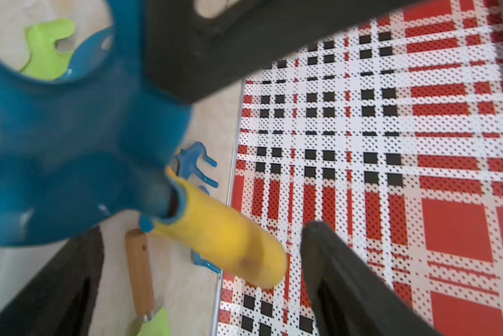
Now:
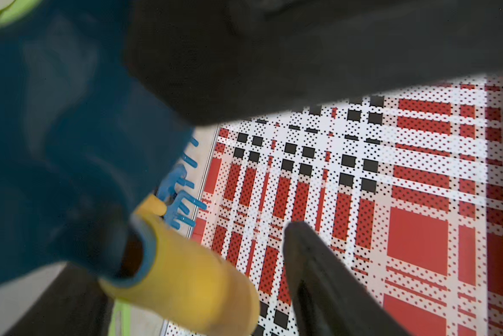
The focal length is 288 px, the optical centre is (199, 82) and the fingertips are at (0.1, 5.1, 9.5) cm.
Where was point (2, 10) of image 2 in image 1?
[20, 71]
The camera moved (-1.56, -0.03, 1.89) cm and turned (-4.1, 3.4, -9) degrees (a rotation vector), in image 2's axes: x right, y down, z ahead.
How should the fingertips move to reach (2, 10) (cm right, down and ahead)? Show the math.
Same point in image 1: (20, 71)
Lens distortion: small
With the camera's turn undone = (20, 71) rotated by (4.1, -3.4, 9) degrees = (-1, 19)
Shift in y = 19 - 10 = 9 px, too small to triangulate
Depth by eye ~ 21.9 cm
Right of the camera ~ -15.0 cm
Down from the camera ~ -5.2 cm
Offset = (right, down, depth) - fingertips = (-15.0, -5.2, 21.9) - (0.1, 5.1, 9.5) = (-15.1, -10.3, 12.4) cm
If I closed now, would that point be between the fingertips? no
